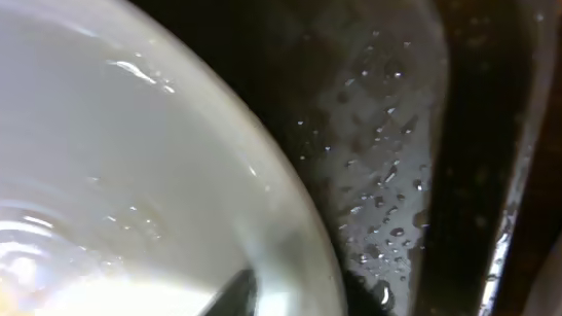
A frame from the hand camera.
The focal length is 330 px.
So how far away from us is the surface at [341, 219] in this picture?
Approximately 9.6 centimeters.
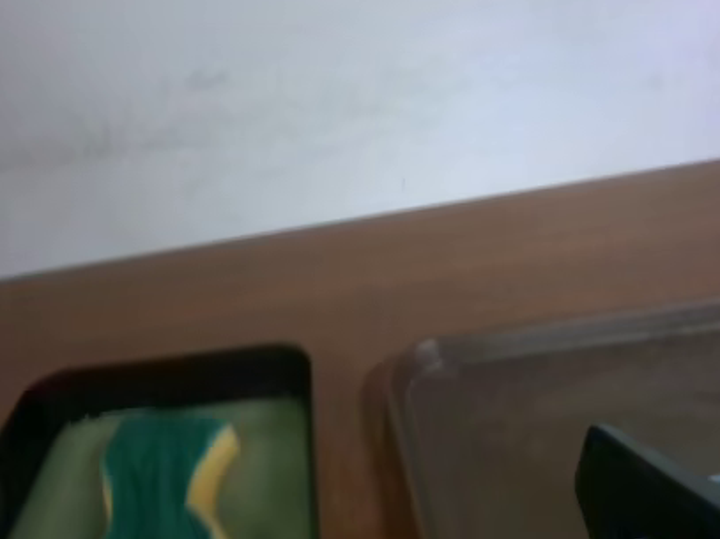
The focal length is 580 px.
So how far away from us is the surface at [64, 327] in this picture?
Approximately 49.5 centimeters.
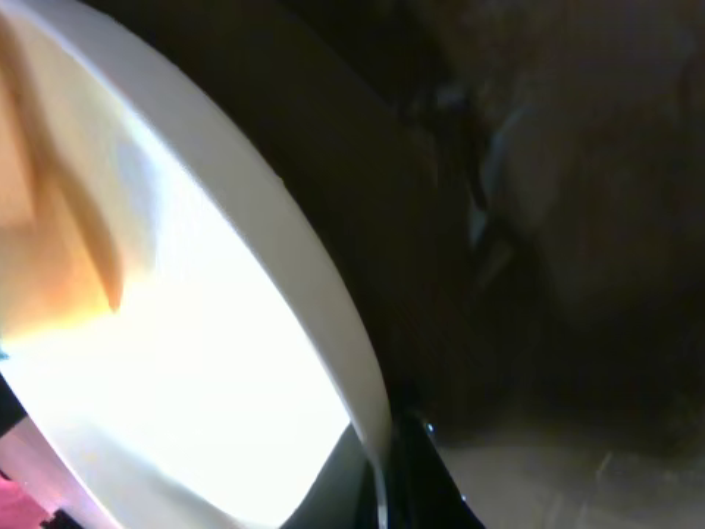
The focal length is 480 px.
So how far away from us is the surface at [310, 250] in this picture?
Approximately 8.0 centimeters.
